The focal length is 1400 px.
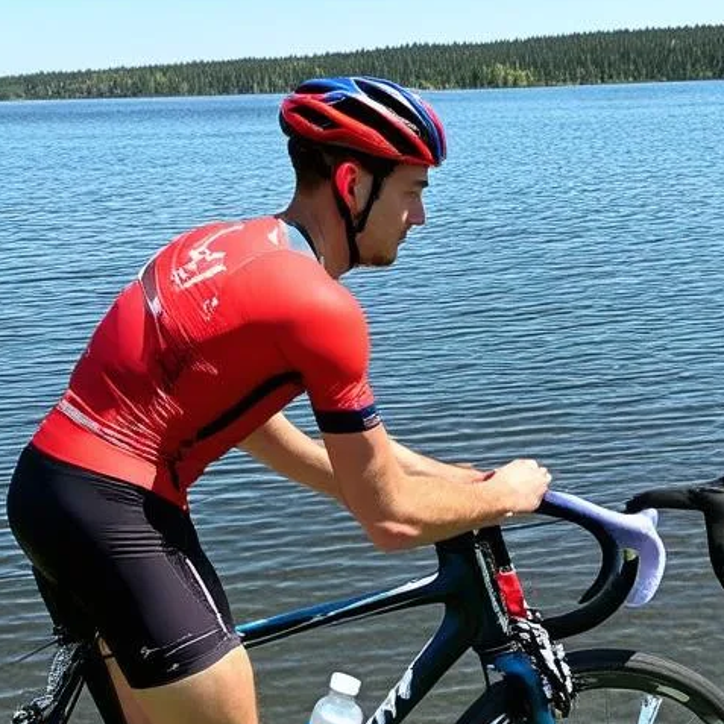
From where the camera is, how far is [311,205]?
12.6 feet

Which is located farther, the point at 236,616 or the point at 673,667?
the point at 236,616

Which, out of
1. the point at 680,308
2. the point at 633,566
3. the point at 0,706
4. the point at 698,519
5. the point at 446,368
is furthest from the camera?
the point at 680,308

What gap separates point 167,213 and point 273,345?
134 ft

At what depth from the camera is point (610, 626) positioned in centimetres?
1051

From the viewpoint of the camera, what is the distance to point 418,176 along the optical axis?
3882mm

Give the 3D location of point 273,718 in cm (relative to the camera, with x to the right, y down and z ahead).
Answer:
(-60, 242, 939)

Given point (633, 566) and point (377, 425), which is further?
point (633, 566)

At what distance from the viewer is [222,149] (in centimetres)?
8076

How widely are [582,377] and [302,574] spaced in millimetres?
7563

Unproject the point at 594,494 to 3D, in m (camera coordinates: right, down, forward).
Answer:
(2.24, 1.27, 13.40)

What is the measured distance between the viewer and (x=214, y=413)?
11.9ft

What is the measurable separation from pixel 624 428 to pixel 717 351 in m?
4.93

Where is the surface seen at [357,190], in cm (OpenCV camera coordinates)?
(-1, -45, 384)

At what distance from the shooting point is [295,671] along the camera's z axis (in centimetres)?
1002

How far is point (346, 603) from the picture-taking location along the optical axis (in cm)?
404

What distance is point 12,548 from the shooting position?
1305 centimetres

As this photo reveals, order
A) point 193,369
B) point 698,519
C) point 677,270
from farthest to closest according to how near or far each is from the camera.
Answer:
1. point 677,270
2. point 698,519
3. point 193,369

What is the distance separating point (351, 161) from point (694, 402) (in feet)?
45.5

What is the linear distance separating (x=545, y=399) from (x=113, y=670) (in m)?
13.5

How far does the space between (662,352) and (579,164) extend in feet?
128

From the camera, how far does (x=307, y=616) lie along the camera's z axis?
402 cm
